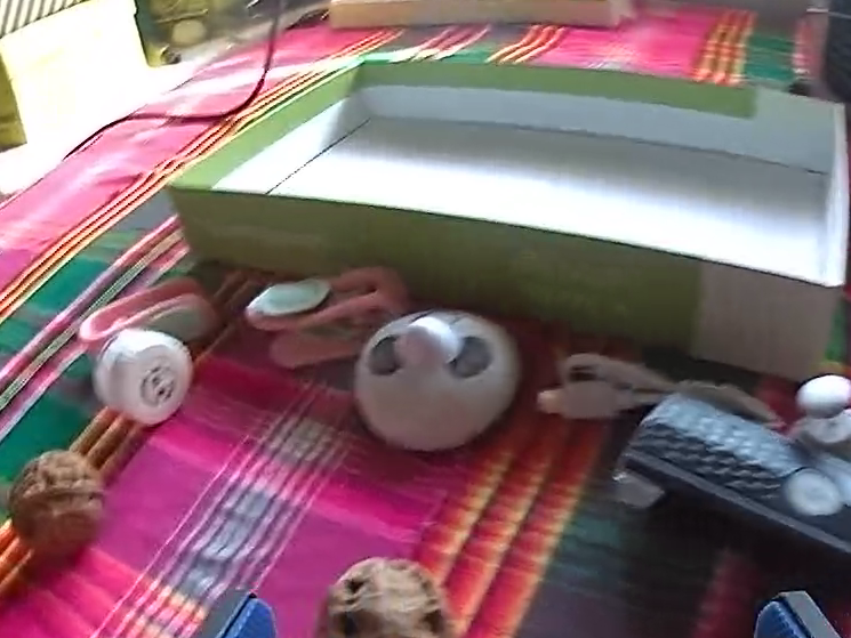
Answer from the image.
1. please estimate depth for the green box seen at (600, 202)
approximately 27.1 cm
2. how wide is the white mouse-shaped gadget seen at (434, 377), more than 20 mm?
yes
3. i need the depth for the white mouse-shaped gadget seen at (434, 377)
approximately 18.3 cm
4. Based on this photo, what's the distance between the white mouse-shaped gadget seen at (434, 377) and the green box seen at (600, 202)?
approximately 12.9 cm
